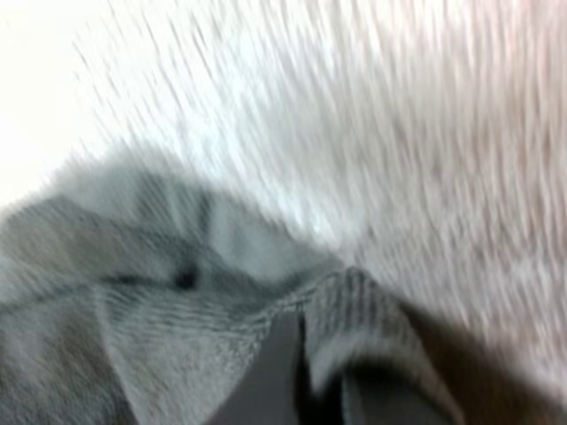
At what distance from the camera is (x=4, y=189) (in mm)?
263

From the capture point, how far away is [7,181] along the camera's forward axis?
0.258 metres

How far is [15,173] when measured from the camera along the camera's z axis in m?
0.250
